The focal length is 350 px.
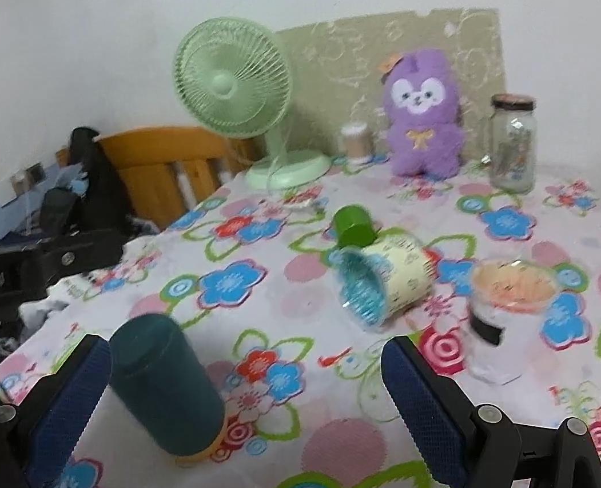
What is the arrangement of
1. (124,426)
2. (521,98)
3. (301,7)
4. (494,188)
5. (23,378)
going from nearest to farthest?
(124,426)
(23,378)
(521,98)
(494,188)
(301,7)

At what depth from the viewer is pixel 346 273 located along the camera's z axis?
341mm

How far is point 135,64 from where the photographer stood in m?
0.813

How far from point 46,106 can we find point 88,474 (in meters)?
1.449

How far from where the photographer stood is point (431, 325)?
304 millimetres

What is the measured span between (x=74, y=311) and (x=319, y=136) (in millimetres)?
582

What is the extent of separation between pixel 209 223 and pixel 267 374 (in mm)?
341

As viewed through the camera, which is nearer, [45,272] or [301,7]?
[45,272]

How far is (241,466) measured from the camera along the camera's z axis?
21.7cm

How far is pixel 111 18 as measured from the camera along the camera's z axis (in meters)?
0.742

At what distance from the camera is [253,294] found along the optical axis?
0.393m

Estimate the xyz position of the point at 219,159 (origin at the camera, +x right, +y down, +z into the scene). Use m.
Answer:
(-0.205, -0.219, 0.871)

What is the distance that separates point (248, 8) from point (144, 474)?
793 millimetres

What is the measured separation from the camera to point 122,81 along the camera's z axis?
86.6 centimetres

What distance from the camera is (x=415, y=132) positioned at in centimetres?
54.0

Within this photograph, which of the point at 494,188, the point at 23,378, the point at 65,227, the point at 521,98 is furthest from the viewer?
the point at 65,227

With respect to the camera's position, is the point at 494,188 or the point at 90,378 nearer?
the point at 90,378

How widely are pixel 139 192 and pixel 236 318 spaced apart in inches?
34.05

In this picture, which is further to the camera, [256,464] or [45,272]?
[256,464]

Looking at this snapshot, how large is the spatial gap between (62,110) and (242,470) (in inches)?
54.67

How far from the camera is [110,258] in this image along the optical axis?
0.149m

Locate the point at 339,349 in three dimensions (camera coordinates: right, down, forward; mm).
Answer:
(37, 93, 302)

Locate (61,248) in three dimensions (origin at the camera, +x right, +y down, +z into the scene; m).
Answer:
(-0.100, 0.002, 0.124)
